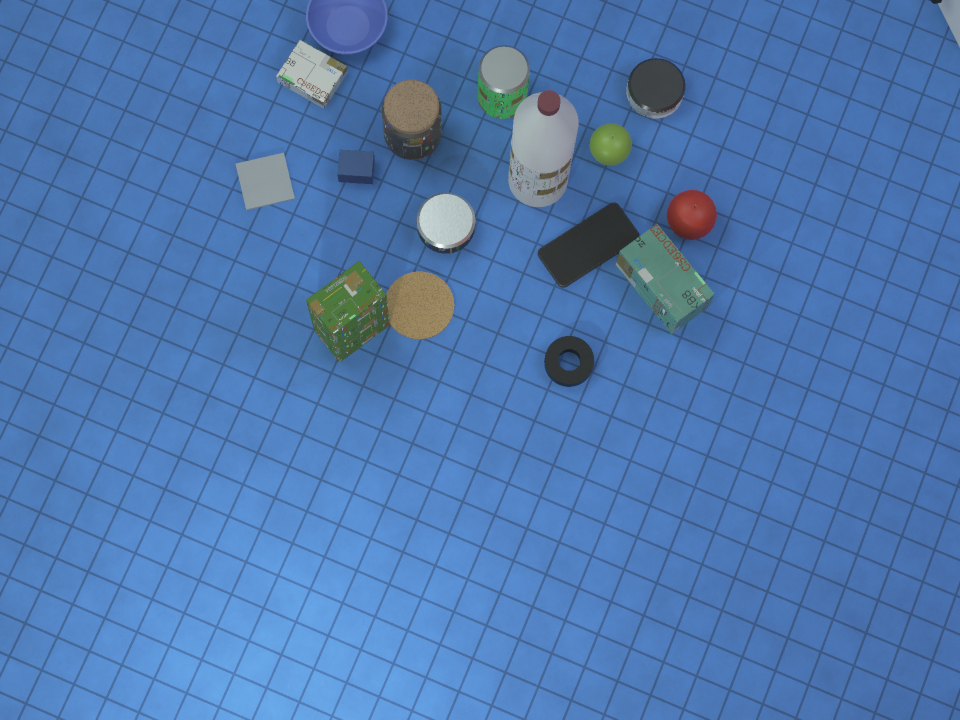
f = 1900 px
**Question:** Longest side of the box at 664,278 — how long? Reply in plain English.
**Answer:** Taking its longest dimension, the box at 664,278 measures about 0.14 m.

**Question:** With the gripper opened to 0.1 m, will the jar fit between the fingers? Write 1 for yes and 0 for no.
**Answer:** 1

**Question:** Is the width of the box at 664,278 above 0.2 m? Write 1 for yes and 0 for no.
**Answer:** 0

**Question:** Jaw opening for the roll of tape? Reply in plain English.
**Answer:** The real-world width of the roll of tape is close to 0.07 m.

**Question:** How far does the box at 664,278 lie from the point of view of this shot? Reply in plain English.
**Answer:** The distance from the camera to the box at 664,278 comes out to 2.69 m.

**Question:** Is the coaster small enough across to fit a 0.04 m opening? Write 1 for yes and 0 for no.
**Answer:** 0

